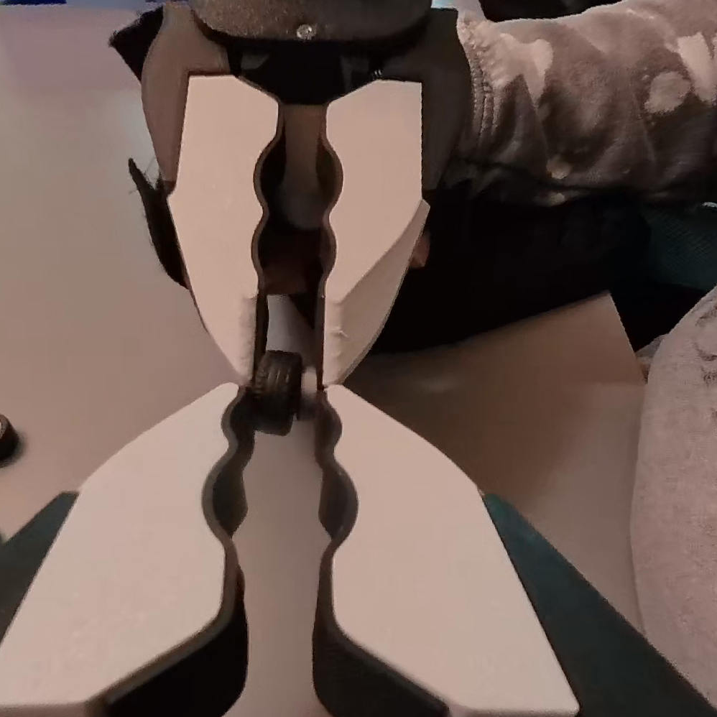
**How much more distant than the small black wheel seen at (274, 390) is the spot at pixel (552, 109) (cm)? Leave out the unit.**
16.9

**Find the distance between the spot at pixel (251, 677) and the camera. (in cm) Leave out the unit.**
16.4

**How much distance separates the camera from the spot at pixel (48, 691) (cm)? Leave out the unit.**
5.5

**What depth does the camera see the spot at pixel (149, 509) at (cm)? Leave out the unit.**
8.4

